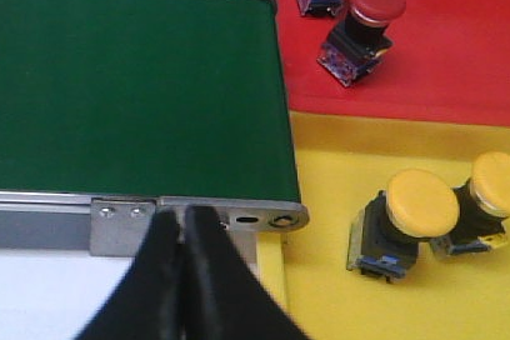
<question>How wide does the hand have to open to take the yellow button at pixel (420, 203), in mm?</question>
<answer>36 mm</answer>
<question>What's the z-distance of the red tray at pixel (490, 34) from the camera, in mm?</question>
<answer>510 mm</answer>
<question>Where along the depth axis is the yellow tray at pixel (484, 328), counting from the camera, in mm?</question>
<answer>361 mm</answer>
